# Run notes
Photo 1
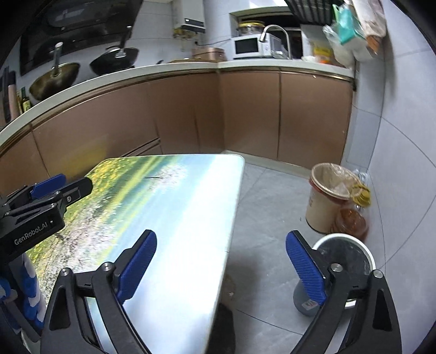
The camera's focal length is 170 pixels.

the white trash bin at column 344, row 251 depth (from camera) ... 17.0 inches.
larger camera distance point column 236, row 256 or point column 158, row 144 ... Point column 158, row 144.
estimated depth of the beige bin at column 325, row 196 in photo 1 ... 24.4 inches.
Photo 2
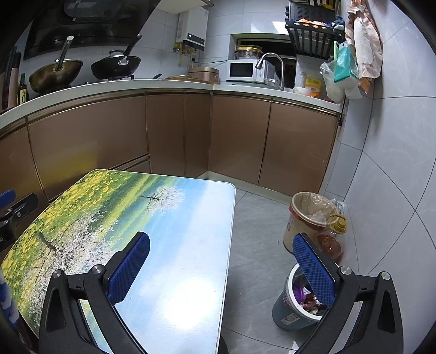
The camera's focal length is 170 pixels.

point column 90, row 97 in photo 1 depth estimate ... 17.4 inches.
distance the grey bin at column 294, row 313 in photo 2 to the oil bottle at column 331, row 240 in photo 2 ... 15.7 inches.
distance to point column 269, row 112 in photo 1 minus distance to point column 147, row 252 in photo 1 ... 36.3 inches.
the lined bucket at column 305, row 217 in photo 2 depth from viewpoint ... 27.0 inches.
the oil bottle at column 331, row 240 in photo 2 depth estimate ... 24.5 inches.
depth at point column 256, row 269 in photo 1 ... 25.4 inches.
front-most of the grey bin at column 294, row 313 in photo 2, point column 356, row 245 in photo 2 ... The grey bin at column 294, row 313 in photo 2.
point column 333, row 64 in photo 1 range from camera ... 32.8 inches.
